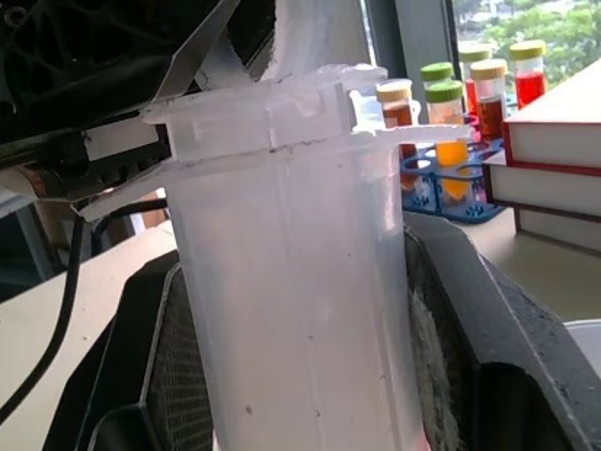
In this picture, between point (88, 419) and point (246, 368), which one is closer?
point (88, 419)

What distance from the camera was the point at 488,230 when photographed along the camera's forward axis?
513 millimetres

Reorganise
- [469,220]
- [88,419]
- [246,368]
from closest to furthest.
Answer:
[88,419], [246,368], [469,220]

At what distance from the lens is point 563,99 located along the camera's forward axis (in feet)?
1.52

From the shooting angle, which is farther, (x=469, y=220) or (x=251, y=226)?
(x=469, y=220)

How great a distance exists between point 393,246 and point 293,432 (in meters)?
0.03

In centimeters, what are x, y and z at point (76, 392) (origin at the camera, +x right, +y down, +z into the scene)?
(-2.6, 1.9, 6.5)

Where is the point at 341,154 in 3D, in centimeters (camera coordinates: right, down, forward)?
(0.5, -0.9, 7.7)

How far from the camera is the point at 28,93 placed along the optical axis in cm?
10.9

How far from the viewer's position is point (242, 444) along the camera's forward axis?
0.09 meters

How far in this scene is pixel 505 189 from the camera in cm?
49.1

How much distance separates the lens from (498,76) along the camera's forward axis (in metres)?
0.62

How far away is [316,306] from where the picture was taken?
80mm

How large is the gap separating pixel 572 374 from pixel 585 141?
39.6 centimetres

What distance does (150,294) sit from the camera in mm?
82

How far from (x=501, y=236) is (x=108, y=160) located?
0.43 metres

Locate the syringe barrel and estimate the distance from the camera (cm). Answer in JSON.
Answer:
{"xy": [294, 357], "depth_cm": 8.2}

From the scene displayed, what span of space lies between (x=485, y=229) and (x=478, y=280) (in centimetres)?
46.2
